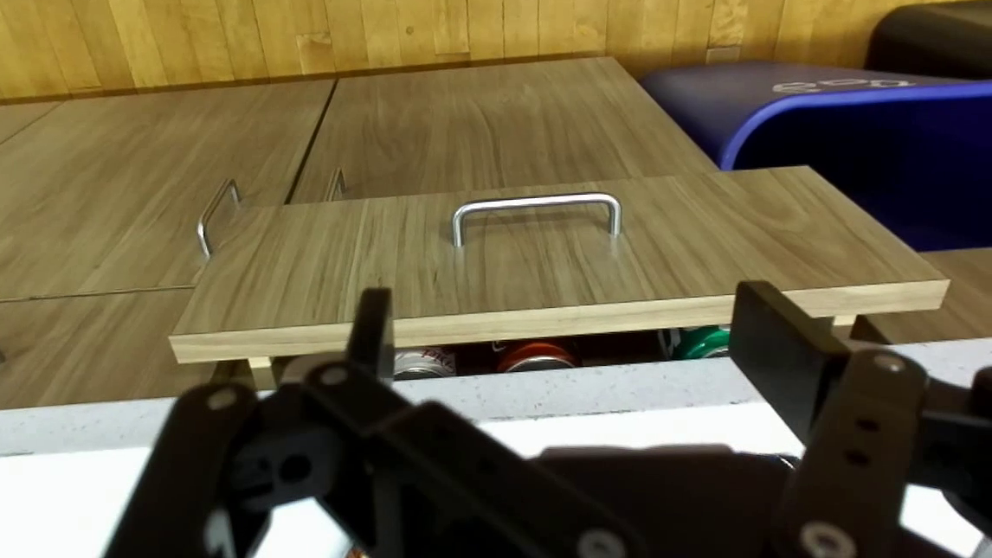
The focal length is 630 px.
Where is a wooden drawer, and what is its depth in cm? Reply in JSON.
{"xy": [544, 279], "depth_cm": 36.4}
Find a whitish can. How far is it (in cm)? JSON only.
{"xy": [424, 362], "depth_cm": 37.4}
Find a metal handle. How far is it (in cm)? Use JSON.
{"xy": [578, 197], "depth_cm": 39.5}
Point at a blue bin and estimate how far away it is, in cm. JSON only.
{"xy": [890, 131], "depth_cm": 73.7}
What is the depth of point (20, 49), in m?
1.047
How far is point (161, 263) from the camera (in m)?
0.548
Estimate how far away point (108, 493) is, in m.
0.342
